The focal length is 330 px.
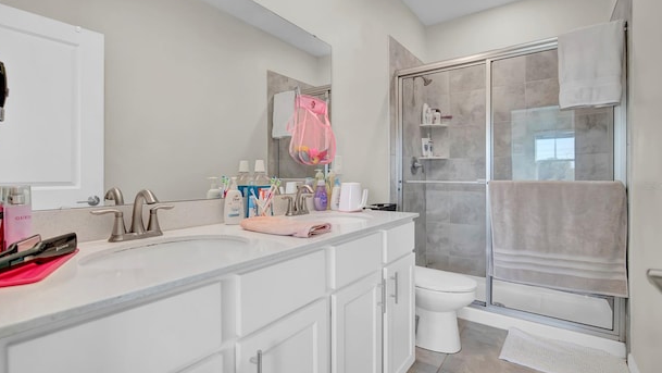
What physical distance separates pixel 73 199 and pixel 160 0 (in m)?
0.76

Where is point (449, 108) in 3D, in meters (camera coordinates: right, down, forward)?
(1.15, -0.76, 3.15)

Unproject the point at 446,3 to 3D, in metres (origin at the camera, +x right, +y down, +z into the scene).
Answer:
(1.05, -1.66, 2.95)

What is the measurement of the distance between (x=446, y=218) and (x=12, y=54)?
317 centimetres

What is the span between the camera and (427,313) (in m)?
2.02

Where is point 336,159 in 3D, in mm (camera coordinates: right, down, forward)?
(34, -175, 2088)

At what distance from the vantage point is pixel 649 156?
1.34 meters

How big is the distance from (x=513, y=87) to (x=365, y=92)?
1427 mm

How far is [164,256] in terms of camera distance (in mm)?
1006

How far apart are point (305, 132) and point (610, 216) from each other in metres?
1.85

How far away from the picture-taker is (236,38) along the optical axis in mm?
1453

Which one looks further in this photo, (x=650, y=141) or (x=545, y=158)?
(x=545, y=158)

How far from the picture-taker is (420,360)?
6.15ft

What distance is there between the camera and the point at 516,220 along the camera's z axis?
2188 millimetres

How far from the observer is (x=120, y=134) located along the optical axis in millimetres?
1059

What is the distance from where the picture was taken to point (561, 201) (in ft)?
6.71

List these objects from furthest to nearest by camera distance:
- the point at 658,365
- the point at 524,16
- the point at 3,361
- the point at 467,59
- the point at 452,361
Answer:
the point at 524,16, the point at 467,59, the point at 452,361, the point at 658,365, the point at 3,361

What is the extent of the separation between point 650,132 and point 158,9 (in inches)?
77.6

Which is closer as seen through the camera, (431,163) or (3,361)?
(3,361)

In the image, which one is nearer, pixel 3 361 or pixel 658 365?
pixel 3 361

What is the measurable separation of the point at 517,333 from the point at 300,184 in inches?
69.4

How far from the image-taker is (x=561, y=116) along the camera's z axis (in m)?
2.71

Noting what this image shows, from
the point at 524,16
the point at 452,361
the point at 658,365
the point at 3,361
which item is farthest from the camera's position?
the point at 524,16
